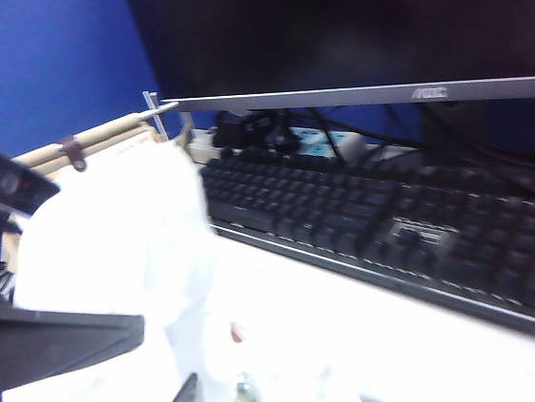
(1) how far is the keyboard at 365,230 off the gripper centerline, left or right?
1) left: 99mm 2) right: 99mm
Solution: 2
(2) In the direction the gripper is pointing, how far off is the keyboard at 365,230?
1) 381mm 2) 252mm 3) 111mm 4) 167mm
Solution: 2
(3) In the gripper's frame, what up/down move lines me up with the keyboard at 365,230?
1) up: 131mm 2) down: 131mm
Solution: 2
